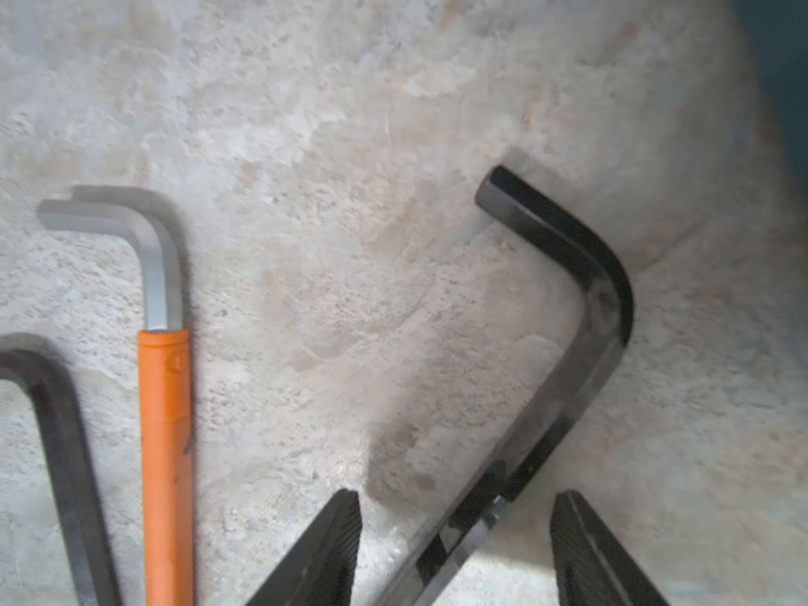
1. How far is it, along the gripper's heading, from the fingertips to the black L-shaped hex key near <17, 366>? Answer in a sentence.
Measured along the approach axis, the fingertips are short of the black L-shaped hex key near <17, 366> by 0.028 m.
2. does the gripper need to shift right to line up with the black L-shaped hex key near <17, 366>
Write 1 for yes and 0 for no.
0
